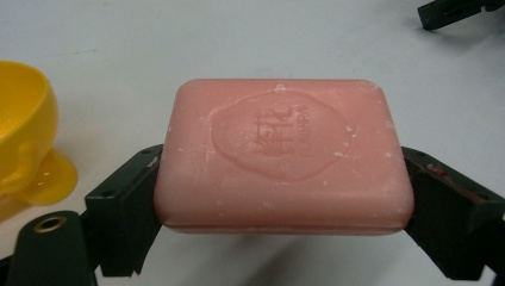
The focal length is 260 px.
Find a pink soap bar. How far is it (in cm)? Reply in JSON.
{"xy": [282, 163], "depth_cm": 7.4}
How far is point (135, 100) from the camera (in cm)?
18.7
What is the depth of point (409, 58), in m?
0.214
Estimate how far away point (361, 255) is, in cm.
13.4
